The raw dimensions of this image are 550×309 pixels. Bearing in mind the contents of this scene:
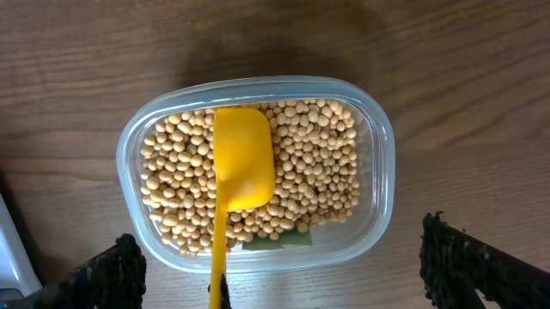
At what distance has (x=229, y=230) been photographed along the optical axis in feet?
0.613

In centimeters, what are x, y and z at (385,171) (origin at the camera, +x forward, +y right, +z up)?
(16.2, 6.6, -1.1)

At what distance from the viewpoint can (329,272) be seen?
0.899 ft

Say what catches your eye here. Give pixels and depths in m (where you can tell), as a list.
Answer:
- clear container [377,172]
- yellow scoop [243,159]: 0.155 m
- beans [314,163]: 0.186 m

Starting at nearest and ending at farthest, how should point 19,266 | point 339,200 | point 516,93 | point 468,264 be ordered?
point 468,264, point 339,200, point 516,93, point 19,266

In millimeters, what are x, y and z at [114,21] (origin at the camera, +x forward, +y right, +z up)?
(201, -115, 96)

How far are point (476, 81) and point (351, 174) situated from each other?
4.97 inches

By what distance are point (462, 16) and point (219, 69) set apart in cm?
18.1

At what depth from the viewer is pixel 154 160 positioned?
0.168m

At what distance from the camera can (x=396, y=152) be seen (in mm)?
232

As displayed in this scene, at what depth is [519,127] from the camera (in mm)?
225

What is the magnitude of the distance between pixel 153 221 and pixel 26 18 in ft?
0.578

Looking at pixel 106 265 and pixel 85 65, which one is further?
pixel 85 65

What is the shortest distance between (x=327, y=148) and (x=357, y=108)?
38 mm

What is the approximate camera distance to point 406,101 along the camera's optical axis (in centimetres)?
21.9

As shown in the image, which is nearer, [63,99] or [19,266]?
[63,99]

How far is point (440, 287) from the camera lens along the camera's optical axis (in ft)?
0.274

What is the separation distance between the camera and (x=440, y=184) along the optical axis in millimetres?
242
